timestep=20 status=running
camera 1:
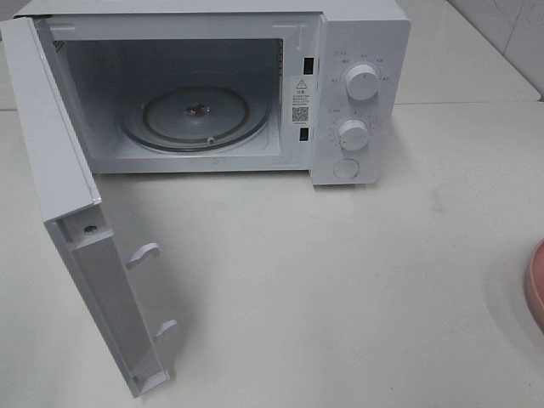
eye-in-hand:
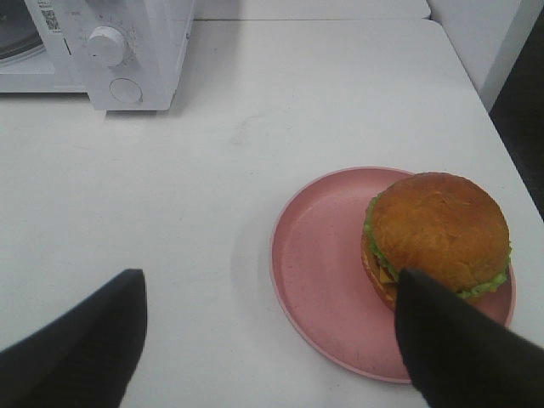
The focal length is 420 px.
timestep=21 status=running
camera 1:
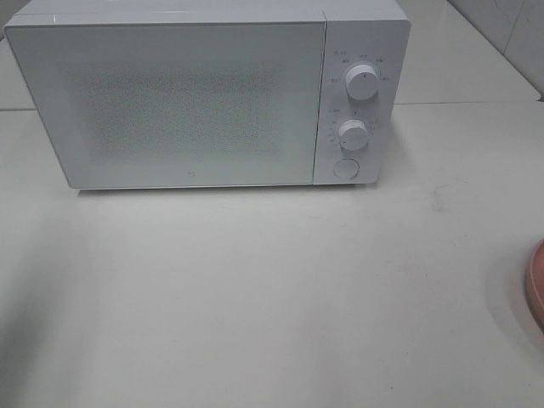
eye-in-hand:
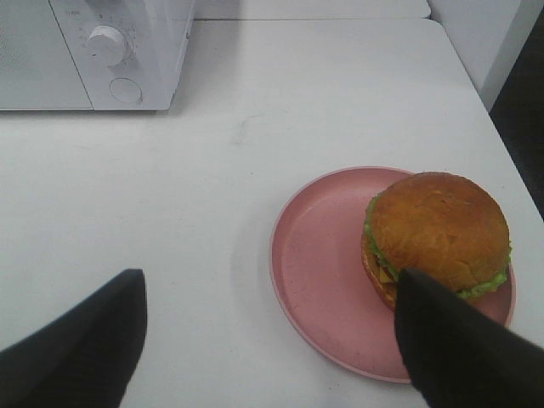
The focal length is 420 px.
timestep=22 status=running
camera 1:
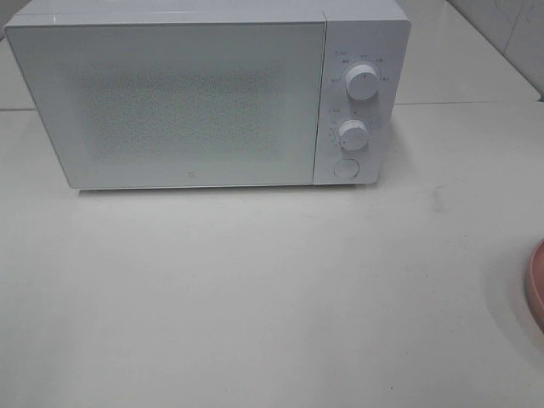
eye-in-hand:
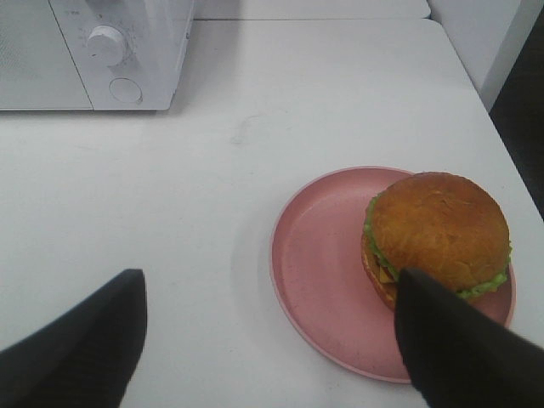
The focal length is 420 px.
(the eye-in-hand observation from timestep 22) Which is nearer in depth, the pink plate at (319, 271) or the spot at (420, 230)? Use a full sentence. In the depth comparison of the pink plate at (319, 271) and the spot at (420, 230), the closer one is the spot at (420, 230).
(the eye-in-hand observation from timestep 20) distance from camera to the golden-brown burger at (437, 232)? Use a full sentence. Measured from the camera, the golden-brown burger at (437, 232) is 0.298 m away.
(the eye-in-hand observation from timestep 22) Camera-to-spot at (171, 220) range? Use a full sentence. In camera coordinates, the spot at (171, 220) has a depth of 0.430 m.
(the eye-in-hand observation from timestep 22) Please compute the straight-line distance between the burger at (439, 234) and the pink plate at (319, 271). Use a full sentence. Going straight from the burger at (439, 234) to the pink plate at (319, 271) covers 0.119 m.
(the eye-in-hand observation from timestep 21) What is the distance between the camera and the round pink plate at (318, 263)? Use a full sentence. The camera is separated from the round pink plate at (318, 263) by 0.385 m.
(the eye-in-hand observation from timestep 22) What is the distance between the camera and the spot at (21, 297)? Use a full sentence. The camera is separated from the spot at (21, 297) by 0.379 m.
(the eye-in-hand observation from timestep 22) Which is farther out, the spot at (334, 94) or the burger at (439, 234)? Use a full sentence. Between the spot at (334, 94) and the burger at (439, 234), the greater distance from the camera belongs to the spot at (334, 94).
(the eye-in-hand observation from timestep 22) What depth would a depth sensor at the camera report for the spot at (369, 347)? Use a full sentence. The distance from the camera to the spot at (369, 347) is 0.338 m.
